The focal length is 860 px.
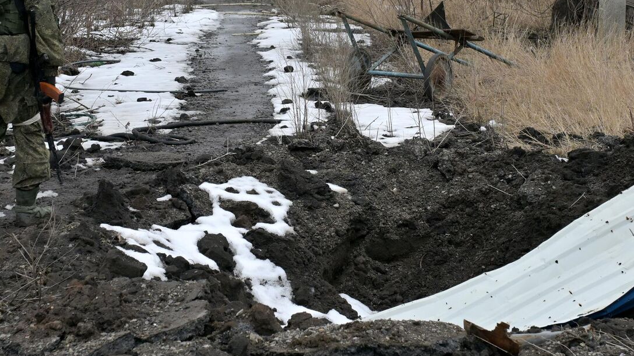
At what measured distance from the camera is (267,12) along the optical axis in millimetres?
18478

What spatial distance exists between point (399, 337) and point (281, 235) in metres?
2.06

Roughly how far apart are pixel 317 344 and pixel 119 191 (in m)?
2.51

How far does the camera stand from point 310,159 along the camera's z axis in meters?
6.91

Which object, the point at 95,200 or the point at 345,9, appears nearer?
the point at 95,200

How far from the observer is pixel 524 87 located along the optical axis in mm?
7801

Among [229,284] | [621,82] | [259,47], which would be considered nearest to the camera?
[229,284]

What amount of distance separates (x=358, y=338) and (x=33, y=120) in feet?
8.56

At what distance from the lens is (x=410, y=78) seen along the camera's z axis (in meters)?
8.76

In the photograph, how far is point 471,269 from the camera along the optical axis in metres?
5.68

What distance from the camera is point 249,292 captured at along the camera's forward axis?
4872 millimetres

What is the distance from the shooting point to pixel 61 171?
647 cm

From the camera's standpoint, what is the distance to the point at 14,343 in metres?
3.64

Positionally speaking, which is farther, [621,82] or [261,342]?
[621,82]

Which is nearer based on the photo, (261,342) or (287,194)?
(261,342)

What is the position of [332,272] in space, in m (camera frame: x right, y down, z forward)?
(0.10, 0.63, 5.68)

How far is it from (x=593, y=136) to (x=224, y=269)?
324cm

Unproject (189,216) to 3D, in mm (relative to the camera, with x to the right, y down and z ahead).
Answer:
(-803, 241, 5450)

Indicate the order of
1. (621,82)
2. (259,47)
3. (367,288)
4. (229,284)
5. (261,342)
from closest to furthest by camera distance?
(261,342)
(229,284)
(367,288)
(621,82)
(259,47)

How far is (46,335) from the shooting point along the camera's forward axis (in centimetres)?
366

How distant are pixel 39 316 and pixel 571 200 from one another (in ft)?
11.3

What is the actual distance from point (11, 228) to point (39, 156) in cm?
45

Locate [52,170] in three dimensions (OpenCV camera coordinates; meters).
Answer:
(-1.97, -0.06, 6.49)
